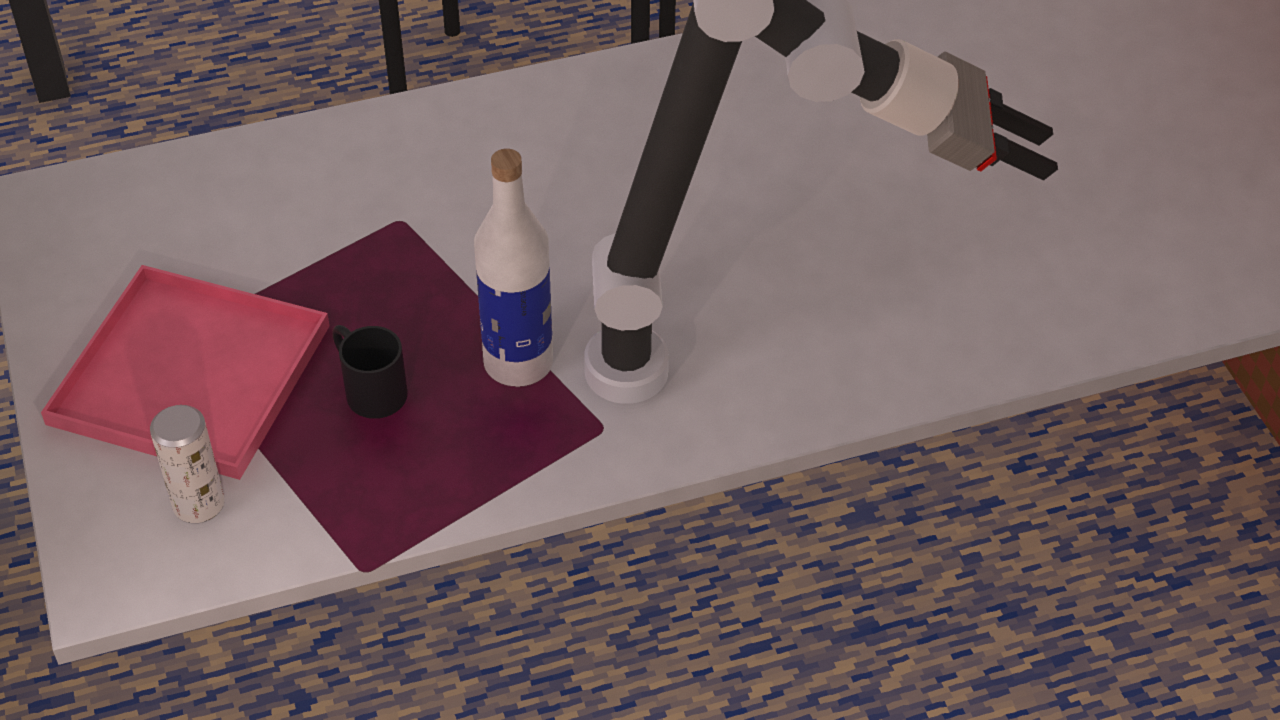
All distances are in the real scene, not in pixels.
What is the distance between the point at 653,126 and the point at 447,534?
18.47 inches

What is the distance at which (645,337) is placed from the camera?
2073 millimetres

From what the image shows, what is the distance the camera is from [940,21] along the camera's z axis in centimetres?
253.3

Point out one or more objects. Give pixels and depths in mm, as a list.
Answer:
- tray (188, 363): 2145 mm
- can (187, 463): 1932 mm

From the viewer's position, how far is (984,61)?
2.483 metres

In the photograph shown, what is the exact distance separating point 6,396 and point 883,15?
1.406m

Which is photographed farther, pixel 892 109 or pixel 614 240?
pixel 614 240

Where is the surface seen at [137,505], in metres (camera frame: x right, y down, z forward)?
(-0.515, 0.149, 2.025)

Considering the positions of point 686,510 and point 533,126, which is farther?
point 686,510

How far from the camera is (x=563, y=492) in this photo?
80.31 inches

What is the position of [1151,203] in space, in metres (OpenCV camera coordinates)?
(0.601, -0.184, 2.321)

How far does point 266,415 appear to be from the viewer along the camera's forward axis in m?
2.076

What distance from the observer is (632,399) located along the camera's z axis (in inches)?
82.98

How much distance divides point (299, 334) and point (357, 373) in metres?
0.156

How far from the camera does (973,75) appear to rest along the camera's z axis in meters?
1.886

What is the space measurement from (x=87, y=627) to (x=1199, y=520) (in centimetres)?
159.4

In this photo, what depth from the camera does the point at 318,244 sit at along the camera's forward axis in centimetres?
226.8

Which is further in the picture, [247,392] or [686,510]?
[686,510]
